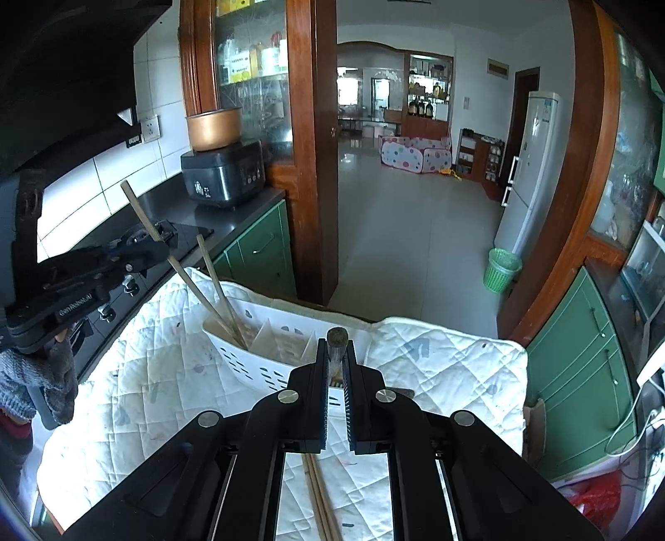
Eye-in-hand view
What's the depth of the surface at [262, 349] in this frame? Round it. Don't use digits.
thirty centimetres
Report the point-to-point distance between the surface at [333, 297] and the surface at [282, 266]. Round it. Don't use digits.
fifty-six centimetres
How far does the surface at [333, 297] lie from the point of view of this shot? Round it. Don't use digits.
one hundred sixty-three centimetres
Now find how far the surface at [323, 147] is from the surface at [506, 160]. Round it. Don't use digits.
three hundred sixty-two centimetres
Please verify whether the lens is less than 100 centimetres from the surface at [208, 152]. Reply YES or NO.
YES
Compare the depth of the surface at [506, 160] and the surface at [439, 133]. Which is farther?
the surface at [439, 133]
